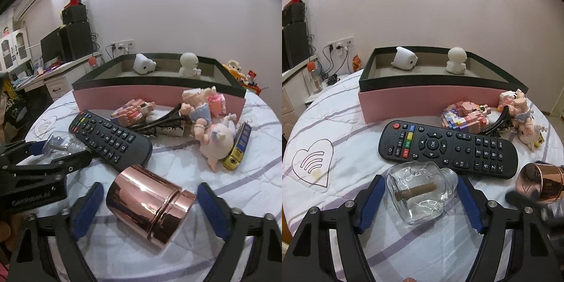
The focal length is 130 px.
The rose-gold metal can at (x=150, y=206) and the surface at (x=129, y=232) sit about 0.04 metres from each other.
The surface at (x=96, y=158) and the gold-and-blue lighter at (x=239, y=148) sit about 0.16 metres from each other.
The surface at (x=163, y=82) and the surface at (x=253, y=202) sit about 0.18 metres from each other.
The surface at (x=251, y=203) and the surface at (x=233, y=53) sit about 1.20 metres from each other.
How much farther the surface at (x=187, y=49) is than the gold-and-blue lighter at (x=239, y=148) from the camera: 0.76 metres.
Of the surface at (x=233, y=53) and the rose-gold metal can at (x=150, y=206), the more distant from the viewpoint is the surface at (x=233, y=53).
